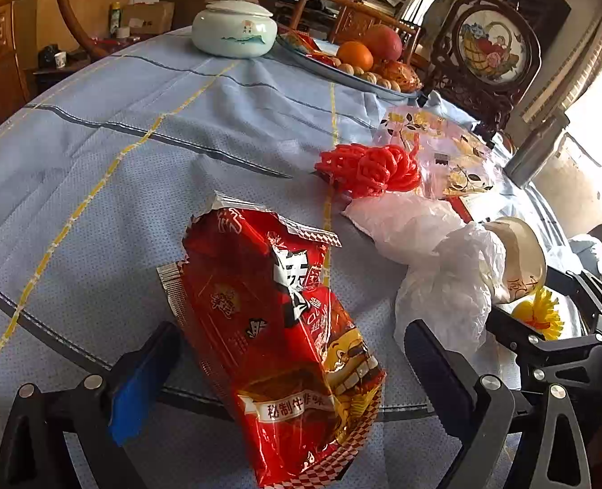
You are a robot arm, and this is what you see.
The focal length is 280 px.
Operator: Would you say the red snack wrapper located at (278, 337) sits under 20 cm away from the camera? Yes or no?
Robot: Yes.
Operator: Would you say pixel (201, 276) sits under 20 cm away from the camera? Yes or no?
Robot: Yes.
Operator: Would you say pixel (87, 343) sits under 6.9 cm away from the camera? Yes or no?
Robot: No.
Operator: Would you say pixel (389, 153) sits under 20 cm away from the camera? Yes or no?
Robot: Yes.
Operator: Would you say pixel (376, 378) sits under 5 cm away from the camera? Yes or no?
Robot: No.
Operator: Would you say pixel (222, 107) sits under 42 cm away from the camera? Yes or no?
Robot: Yes.
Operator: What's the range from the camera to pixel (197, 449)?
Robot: 8.2 cm.
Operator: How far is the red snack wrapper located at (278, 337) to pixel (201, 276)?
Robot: 3.6 cm.
